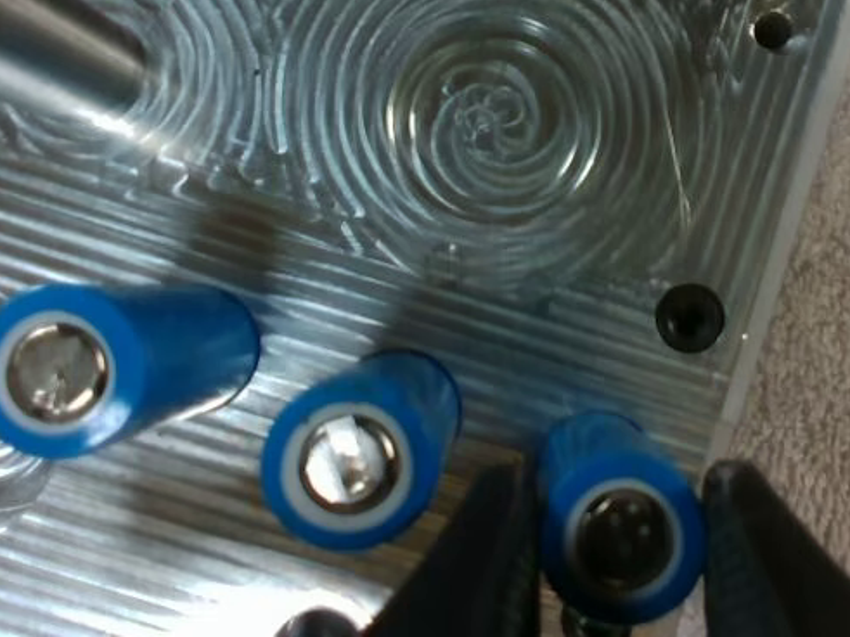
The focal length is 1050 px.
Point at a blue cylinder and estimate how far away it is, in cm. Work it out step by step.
Pixel: (596, 456)
Endpoints: (541, 520), (701, 515)
Size in the image = √((701 − 541)² + (520 − 515)²) = 160 px
True size ≈ 1.5 cm
Distance = focal length × true size ÷ size in the image = 1050 × 1.5 ÷ 160 = 9.8 cm
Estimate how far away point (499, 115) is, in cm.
15.8
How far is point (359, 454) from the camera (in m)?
0.11
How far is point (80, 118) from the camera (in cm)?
15.3
